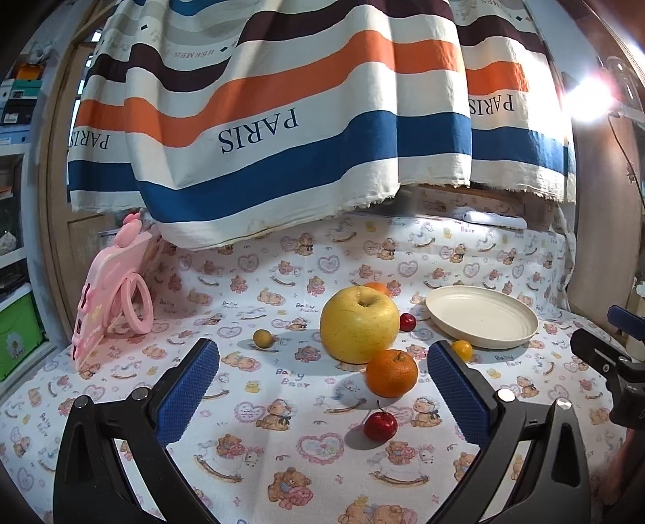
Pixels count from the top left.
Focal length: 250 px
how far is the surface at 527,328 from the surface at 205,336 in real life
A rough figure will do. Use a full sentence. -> The estimated distance from the surface at 527,328 to the surface at 205,336 is 48 cm.
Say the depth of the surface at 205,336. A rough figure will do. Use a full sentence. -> The camera is separated from the surface at 205,336 by 30 cm.
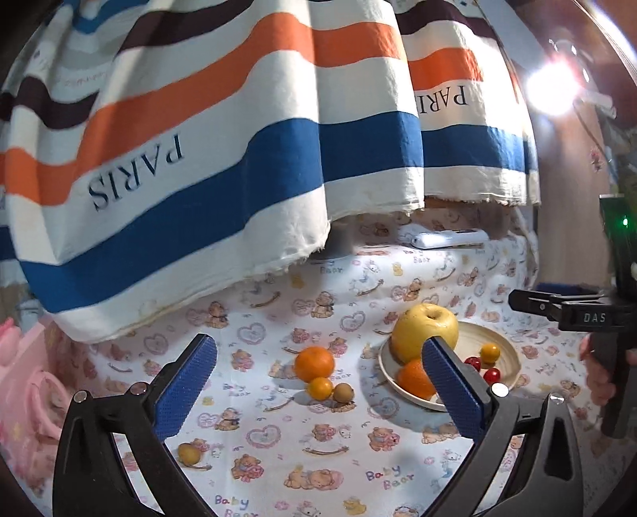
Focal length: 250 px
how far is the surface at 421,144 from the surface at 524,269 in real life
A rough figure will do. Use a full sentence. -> The estimated distance from the surface at 421,144 to the surface at 524,269 is 41 cm.
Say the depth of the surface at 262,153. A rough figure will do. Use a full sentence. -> The camera is separated from the surface at 262,153 by 18 cm.
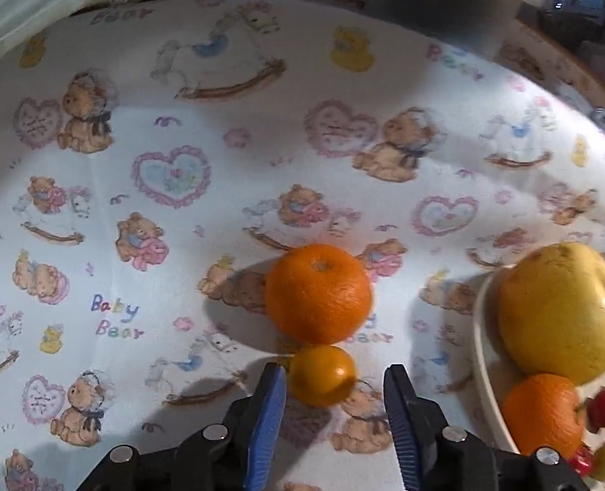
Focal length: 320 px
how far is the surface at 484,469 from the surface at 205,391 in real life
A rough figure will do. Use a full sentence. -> The estimated distance from the surface at 484,469 to the surface at 205,391 is 12 cm.
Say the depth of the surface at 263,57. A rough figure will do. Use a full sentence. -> The camera is separated from the surface at 263,57 by 10 cm.
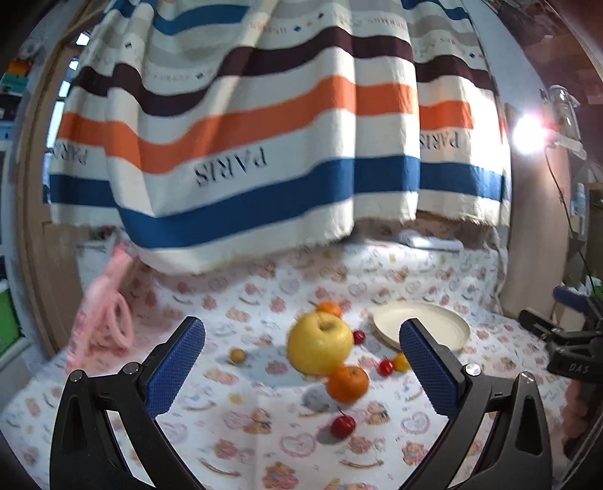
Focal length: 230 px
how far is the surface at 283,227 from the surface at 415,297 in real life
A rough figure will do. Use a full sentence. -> The estimated distance from the surface at 283,227 to the surface at 415,297 is 34 cm.
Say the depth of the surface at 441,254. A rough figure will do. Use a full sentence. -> The camera is separated from the surface at 441,254 by 44 cm.
